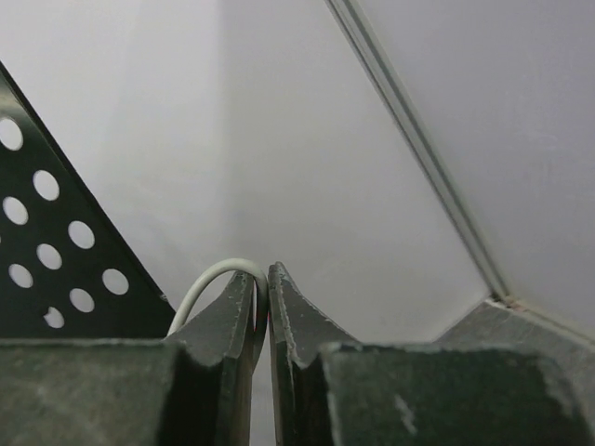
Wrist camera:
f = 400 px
lens-to-spot at (119, 290) distance - 29.6 cm
depth to the spot at (24, 296) - 32.6 cm
farther item, the spot at (104, 261) vs the spot at (287, 171) - the spot at (287, 171)
the spot at (135, 293) distance from viewpoint - 29.3 cm
the spot at (442, 287) observed depth - 76.8 cm
the spot at (152, 172) depth - 59.5 cm
distance the spot at (442, 287) to the spot at (152, 172) - 55.4 cm
